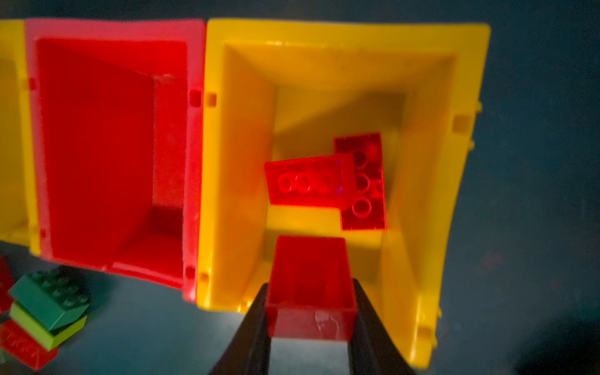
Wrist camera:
gripper has to go left to reach the dark green brick seen at <61, 306>?
[a] Yes
[b] No
Answer: a
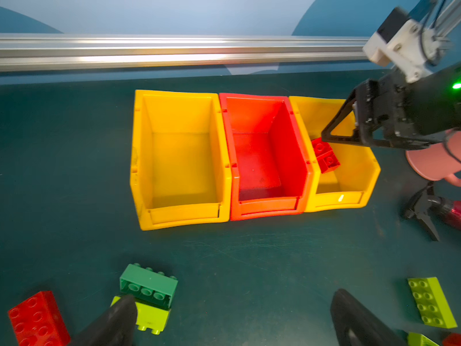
gripper has to go left to reach the yellow bin seen at <180, 182>?
[a] No
[b] Yes
Answer: b
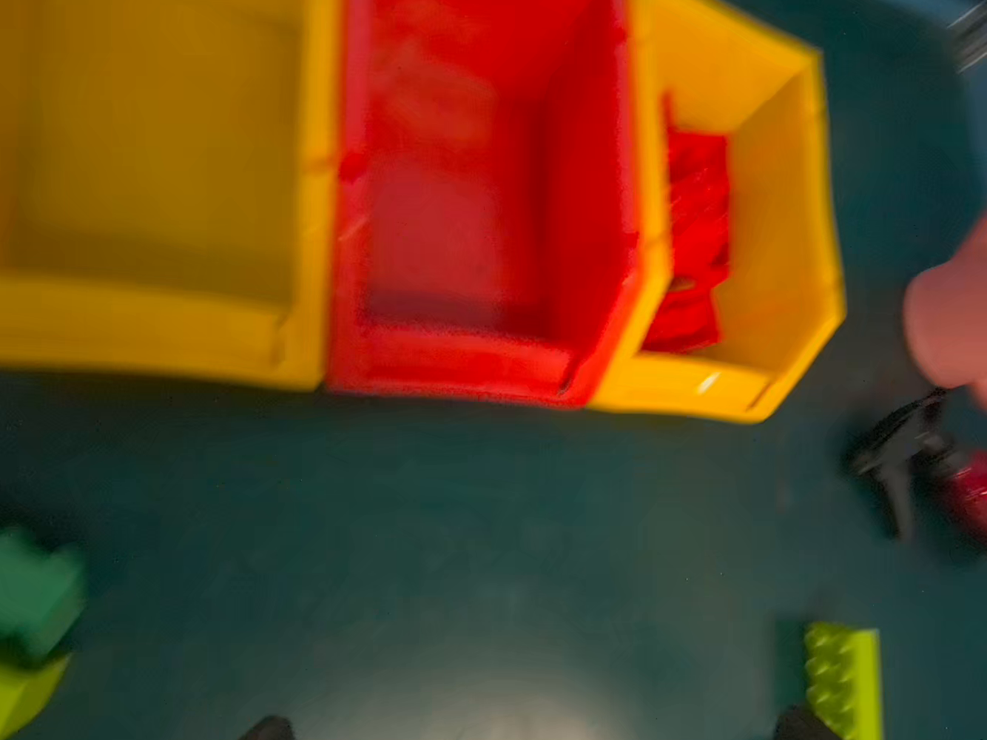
gripper has to go left to reach the yellow container seen at <743, 79>?
[a] No
[b] Yes
Answer: a
